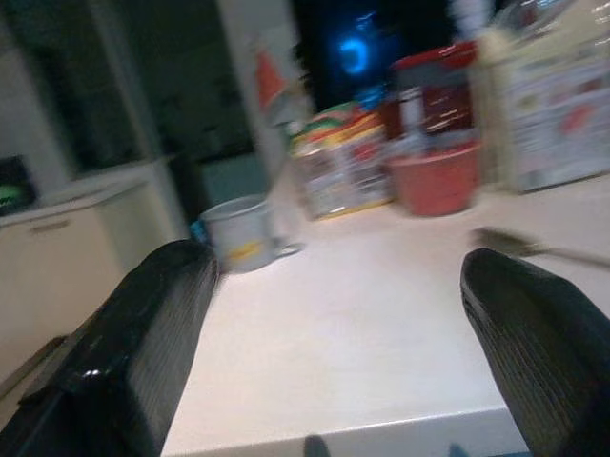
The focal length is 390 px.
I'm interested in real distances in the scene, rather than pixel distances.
Prompt: How long would a straight line from point x=315, y=268 to point x=518, y=52 be?
Response: ~37.3 cm

Prompt: Is point x=275, y=389 more remote from the camera than point x=378, y=307?
Response: no

Prompt: Estimate how far from the lens point x=315, y=268 is.
Response: ~45.1 cm

Prompt: Need the closer of point x=358, y=410 and point x=533, y=115 to the camera.
Response: point x=358, y=410

